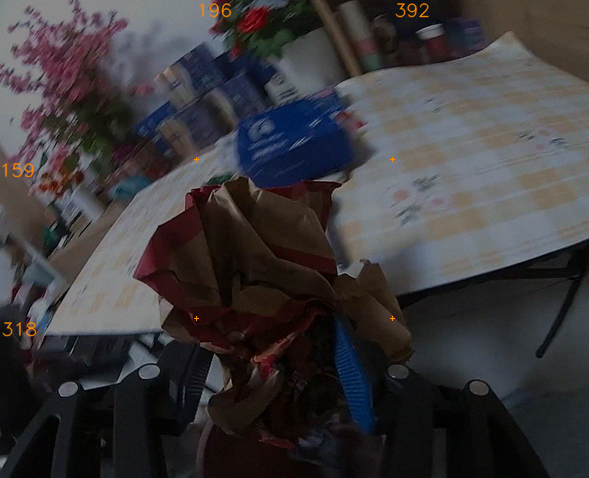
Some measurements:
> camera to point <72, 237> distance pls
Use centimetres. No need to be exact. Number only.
129
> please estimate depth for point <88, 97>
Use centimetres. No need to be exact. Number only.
81
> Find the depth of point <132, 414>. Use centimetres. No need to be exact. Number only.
5
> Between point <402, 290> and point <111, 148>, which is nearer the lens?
point <402, 290>
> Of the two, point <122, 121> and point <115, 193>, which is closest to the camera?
point <115, 193>
